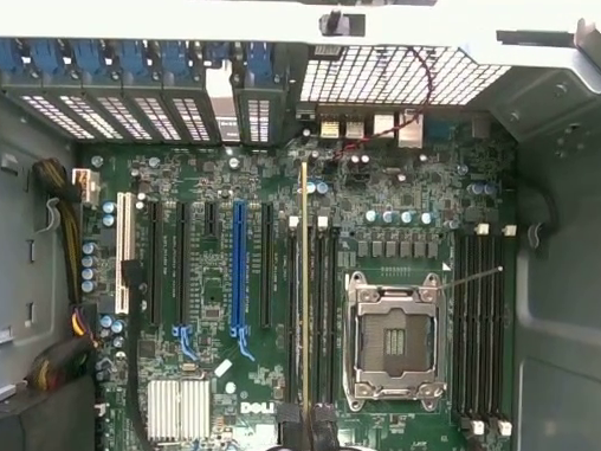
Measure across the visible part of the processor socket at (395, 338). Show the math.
True size ≈ 8.3 cm
Endpoints: (395, 287), (395, 399)
Size in pixels = 399 - 287 = 112 px
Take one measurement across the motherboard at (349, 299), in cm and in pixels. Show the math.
True size ≈ 30.8 cm
Endpoints: (98, 312), (513, 291)
Size in pixels = sqrt((513 - 98)^2 + (312 - 291)^2) = 416 px
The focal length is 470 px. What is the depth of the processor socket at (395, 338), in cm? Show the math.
Depth = focal length * true size / size in pixels = 470 * 8.3 / 112 = 34.8 cm
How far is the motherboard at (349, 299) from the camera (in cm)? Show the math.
Depth = focal length * true size / size in pixels = 470 * 30.8 / 416 = 34.8 cm
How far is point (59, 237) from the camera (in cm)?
32.0
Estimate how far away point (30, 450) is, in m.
0.232
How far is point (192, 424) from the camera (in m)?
0.334
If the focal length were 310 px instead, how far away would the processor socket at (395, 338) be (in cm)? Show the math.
Depth = focal length * true size / size in pixels = 310 * 8.3 / 112 = 23.0 cm
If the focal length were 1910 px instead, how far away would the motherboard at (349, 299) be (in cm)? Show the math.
Depth = focal length * true size / size in pixels = 1910 * 30.8 / 416 = 141.4 cm
